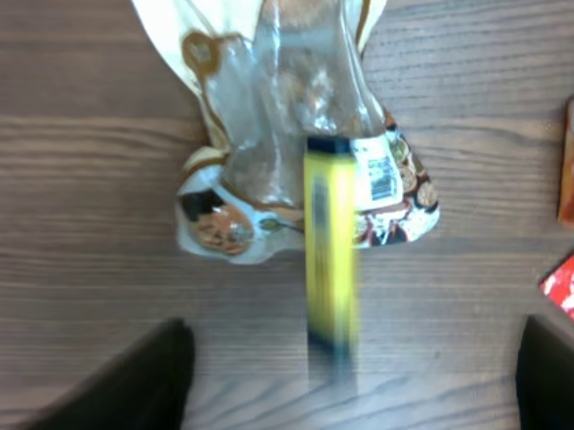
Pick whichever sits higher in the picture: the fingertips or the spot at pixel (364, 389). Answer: the fingertips
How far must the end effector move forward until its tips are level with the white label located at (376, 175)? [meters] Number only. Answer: 0.141
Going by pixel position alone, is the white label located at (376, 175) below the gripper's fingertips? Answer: no
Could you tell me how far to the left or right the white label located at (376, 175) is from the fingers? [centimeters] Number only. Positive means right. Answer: +1.8
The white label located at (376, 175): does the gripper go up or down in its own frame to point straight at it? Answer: down
